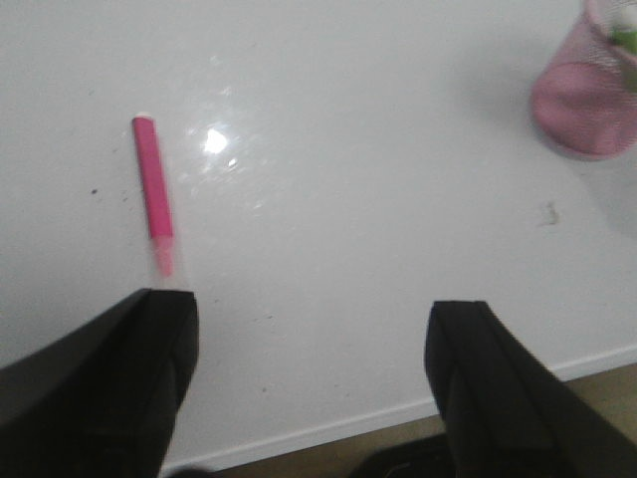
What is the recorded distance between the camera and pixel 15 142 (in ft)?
1.154

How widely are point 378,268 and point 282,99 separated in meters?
0.146

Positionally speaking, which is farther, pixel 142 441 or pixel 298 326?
pixel 298 326

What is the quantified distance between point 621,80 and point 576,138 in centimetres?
6.2

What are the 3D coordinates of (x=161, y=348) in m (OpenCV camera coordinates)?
(-0.029, 0.024, 0.090)

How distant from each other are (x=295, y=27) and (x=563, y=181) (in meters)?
0.232

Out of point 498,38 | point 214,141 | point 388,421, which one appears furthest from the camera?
point 498,38

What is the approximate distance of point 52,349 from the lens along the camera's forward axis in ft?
0.272

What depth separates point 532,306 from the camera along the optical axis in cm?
31.2

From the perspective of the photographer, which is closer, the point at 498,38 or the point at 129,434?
the point at 129,434

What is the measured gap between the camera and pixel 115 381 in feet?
0.268

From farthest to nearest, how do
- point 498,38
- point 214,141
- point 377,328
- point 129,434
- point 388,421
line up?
point 498,38 → point 214,141 → point 377,328 → point 388,421 → point 129,434

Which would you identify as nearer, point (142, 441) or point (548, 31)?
point (142, 441)

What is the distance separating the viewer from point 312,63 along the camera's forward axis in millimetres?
376

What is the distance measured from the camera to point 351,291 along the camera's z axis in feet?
1.034

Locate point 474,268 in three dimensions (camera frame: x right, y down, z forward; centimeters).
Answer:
(10.1, 3.4, 32.0)

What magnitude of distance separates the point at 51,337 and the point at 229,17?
0.266 metres

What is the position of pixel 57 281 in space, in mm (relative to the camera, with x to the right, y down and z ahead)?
(-169, 42, 317)

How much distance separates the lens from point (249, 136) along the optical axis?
1.160 ft

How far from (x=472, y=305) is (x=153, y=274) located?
0.254m

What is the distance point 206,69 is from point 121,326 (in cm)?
31.5

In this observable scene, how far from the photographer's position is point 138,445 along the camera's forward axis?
0.074m

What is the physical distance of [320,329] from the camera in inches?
12.08
